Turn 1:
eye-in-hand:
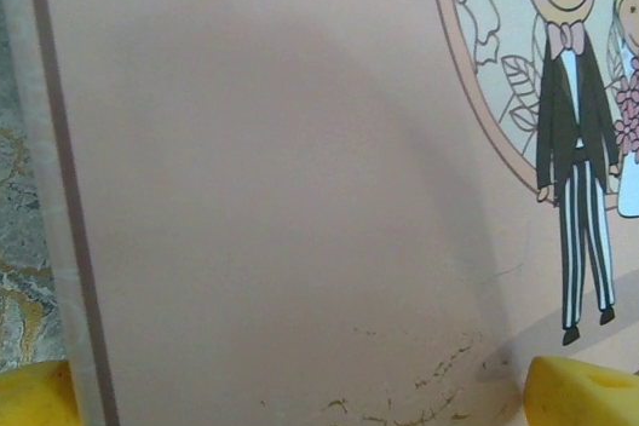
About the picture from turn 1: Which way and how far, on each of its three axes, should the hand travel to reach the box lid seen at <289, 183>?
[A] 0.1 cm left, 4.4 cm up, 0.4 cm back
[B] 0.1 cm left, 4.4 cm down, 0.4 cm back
[A]

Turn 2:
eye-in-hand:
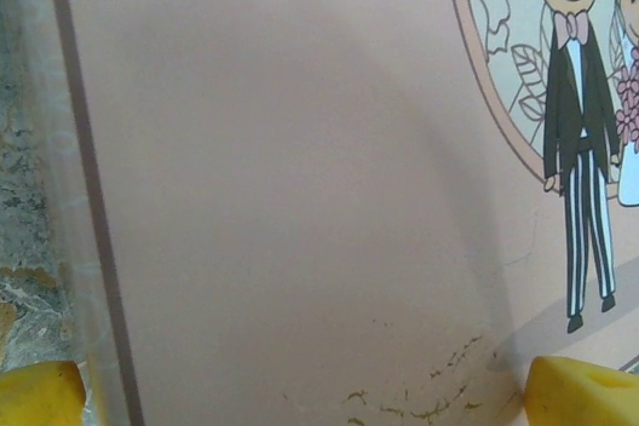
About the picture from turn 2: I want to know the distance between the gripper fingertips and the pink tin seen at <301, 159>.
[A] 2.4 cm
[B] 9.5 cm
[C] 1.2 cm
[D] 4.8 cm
[D]

